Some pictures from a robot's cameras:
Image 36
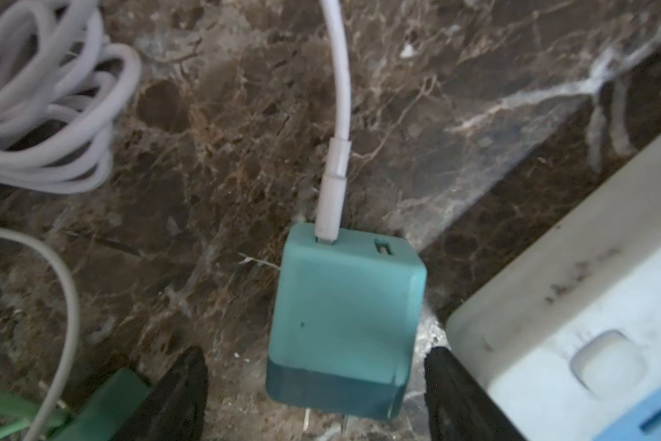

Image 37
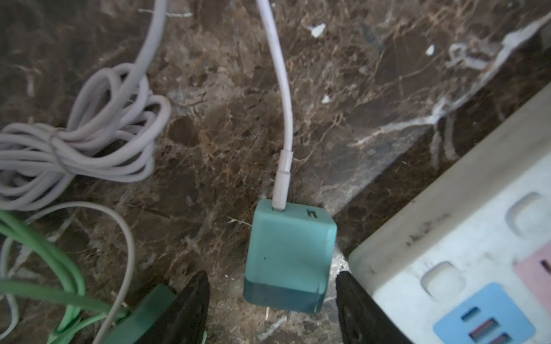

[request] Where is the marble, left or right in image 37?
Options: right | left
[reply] right
